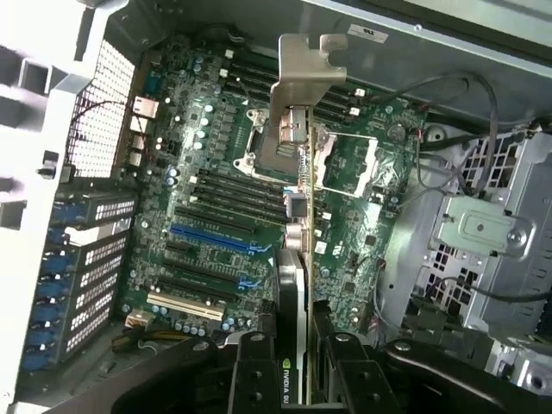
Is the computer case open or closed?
Open
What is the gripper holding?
It is holding a graphics card with a metal bracket, seen edge-on.
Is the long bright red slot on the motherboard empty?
The brightly coloured long slot is blue, not red, and it looks empty.
For this image, determine the depth of the spot at pixel (44, 210). Answer in inches. Roughly is fine.
9
